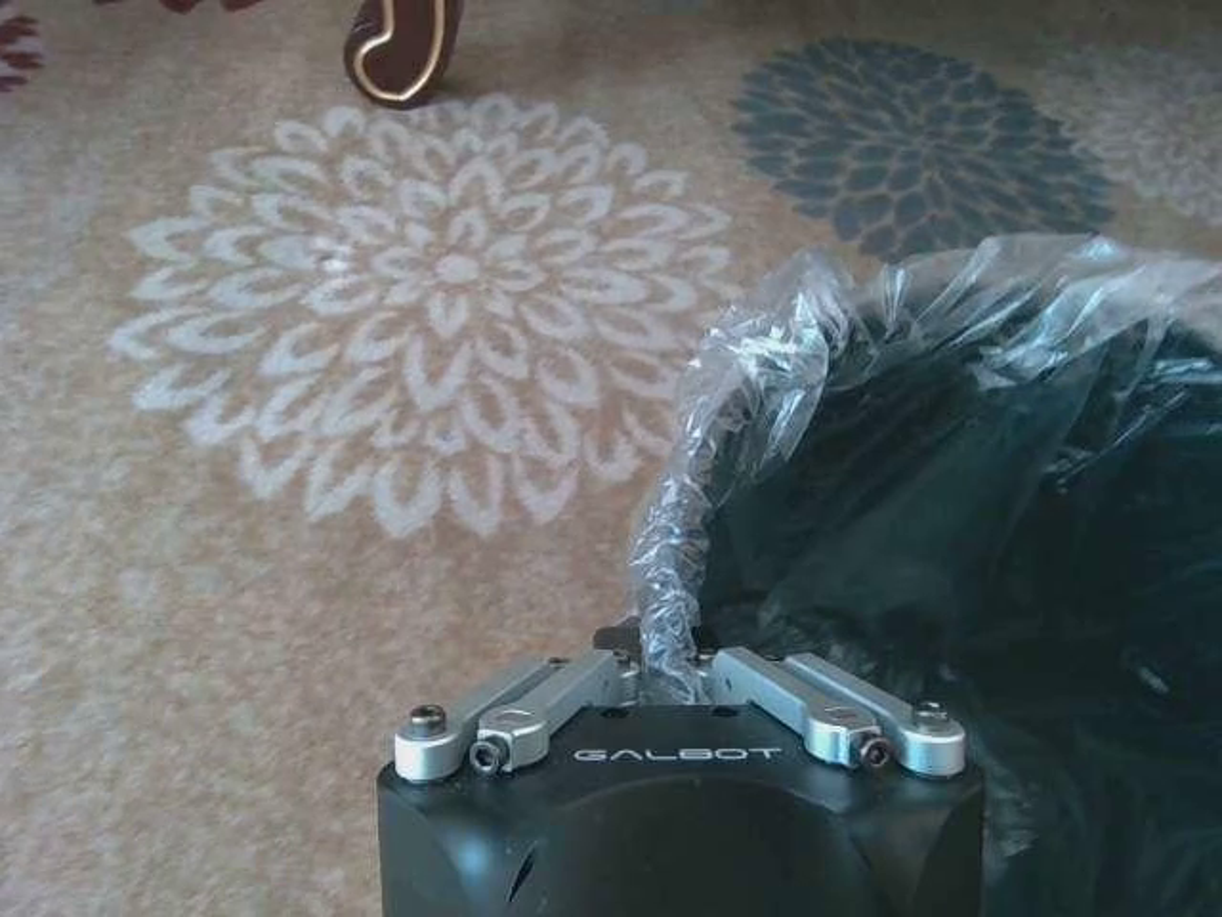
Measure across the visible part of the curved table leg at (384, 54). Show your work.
Actual size: about 8.8 cm
Opposite edges: (344, 54), (449, 54)
Size in the image = 449 - 344 = 105 px
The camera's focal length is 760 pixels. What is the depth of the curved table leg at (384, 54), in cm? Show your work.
Depth = focal length * actual size / size in the image = 760 * 8.8 / 105 = 63.7 cm
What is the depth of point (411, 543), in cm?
43.7
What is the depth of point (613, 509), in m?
0.469
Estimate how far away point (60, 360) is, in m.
0.469
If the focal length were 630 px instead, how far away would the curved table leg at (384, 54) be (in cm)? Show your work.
Depth = focal length * actual size / size in the image = 630 * 8.8 / 105 = 52.8 cm
